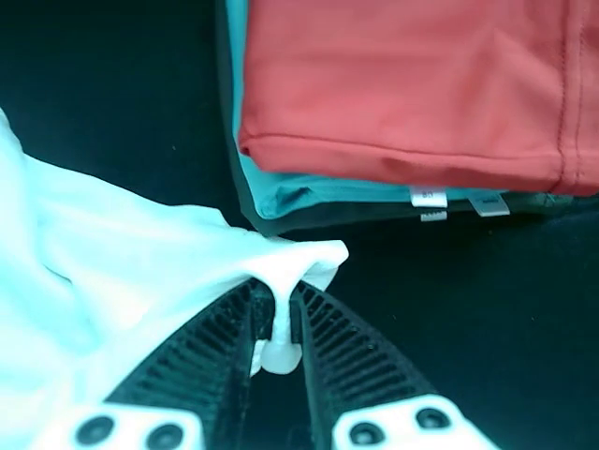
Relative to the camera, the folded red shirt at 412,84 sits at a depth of 6.7 in.
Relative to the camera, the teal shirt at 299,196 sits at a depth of 7.5 in.
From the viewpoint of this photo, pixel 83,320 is 7.7 in away.
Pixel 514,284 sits 8.8 in from the camera.
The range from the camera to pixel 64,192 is 8.5 in.
